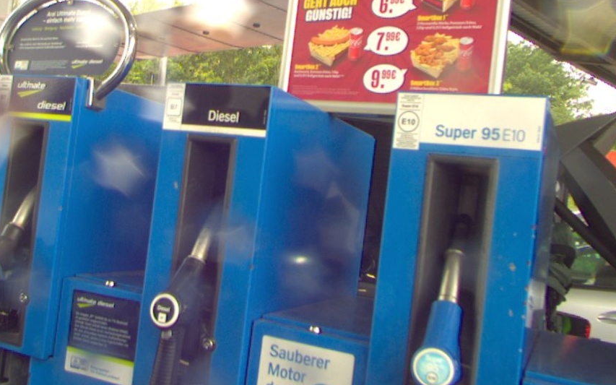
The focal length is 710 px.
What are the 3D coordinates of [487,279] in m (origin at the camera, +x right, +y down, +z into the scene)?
(0.54, 0.26, 2.36)

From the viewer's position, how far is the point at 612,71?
17.9 meters

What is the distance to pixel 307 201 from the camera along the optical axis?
134cm

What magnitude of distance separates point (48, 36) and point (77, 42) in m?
0.06

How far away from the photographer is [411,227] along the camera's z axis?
79.3 inches

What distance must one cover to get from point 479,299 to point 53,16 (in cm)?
156

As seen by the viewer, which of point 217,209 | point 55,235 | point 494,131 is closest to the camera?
point 494,131

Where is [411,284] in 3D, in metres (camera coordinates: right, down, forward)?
(0.33, 0.29, 2.45)

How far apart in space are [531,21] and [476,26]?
0.12 metres

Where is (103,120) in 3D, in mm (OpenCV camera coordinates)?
(-379, -129, 1280)

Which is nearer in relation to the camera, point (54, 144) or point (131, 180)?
point (54, 144)

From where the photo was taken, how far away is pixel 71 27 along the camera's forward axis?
4.60 feet

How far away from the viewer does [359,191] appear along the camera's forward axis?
1.64 metres

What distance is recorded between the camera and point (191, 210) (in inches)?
67.5

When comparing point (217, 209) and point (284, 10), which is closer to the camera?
point (284, 10)

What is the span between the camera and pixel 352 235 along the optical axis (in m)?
1.62

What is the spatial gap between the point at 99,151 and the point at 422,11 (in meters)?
0.63

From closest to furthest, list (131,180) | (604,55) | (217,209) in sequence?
(131,180) < (217,209) < (604,55)

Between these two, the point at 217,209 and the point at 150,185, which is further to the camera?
the point at 217,209

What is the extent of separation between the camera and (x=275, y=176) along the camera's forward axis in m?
1.19

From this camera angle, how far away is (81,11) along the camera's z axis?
1.30 metres

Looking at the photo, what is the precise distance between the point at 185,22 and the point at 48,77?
42.3 ft

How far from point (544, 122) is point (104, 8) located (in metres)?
0.78
